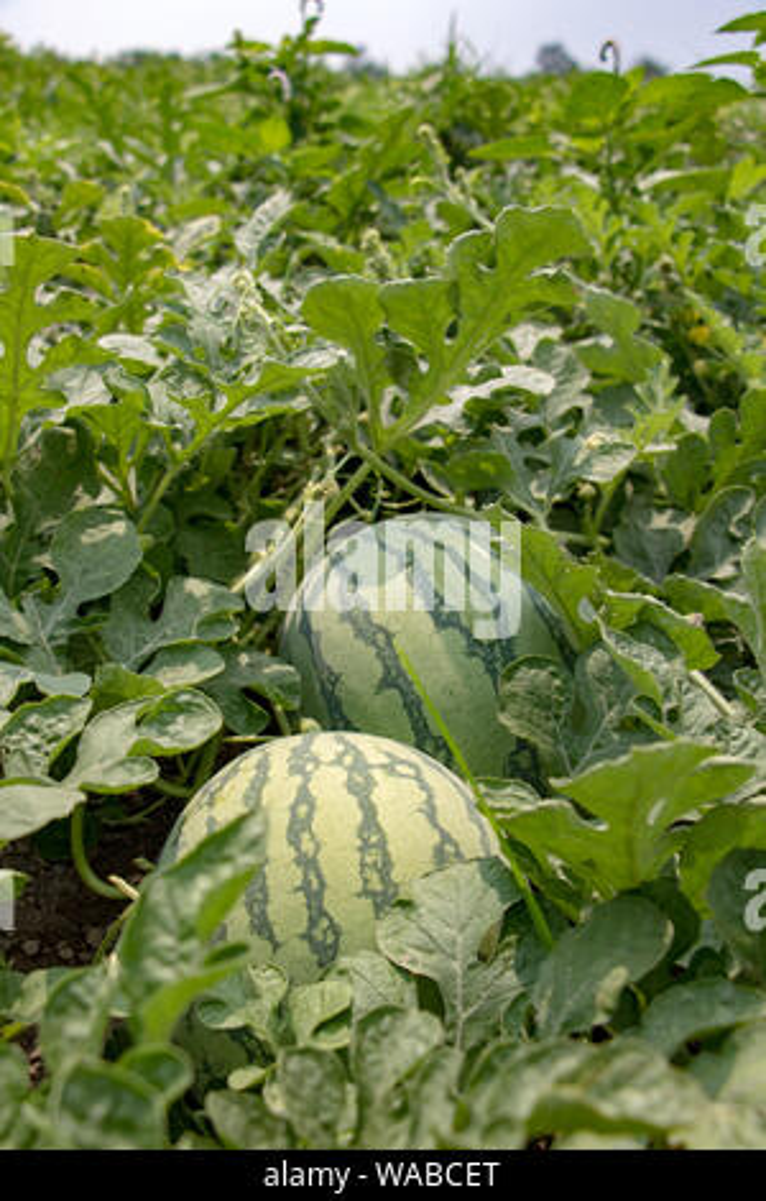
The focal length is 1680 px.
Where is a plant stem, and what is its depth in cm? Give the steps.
Location: (82, 859)
Opposite edges: (72, 813), (108, 898)
Size in pixels = sqrt((108 - 72)^2 + (898 - 813)^2) = 92 px
Real size ≈ 6.8 cm
Distance = focal length * real size / size in pixels = 1680 * 6.8 / 92 = 124.2 cm
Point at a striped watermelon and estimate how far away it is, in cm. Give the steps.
Location: (333, 839)
Opposite edges: (164, 859), (468, 793)
Size in pixels = sqrt((468 - 164)^2 + (859 - 793)^2) = 311 px
Real size ≈ 22.1 cm
Distance = focal length * real size / size in pixels = 1680 * 22.1 / 311 = 119.4 cm
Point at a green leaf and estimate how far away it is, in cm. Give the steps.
Location: (185, 926)
Opposite edges: (136, 1031), (243, 816)
Size in pixels = sqrt((243 - 136)^2 + (1031 - 816)^2) = 240 px
Real size ≈ 12.8 cm
Distance = focal length * real size / size in pixels = 1680 * 12.8 / 240 = 89.6 cm
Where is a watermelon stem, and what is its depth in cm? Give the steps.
Location: (481, 806)
Opposite edges: (397, 645), (552, 944)
Size in pixels = sqrt((552 - 397)^2 + (944 - 645)^2) = 337 px
Real size ≈ 21.6 cm
Distance = focal length * real size / size in pixels = 1680 * 21.6 / 337 = 107.7 cm
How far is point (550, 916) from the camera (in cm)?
110.2
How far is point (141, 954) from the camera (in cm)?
89.7
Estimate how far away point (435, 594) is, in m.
1.395
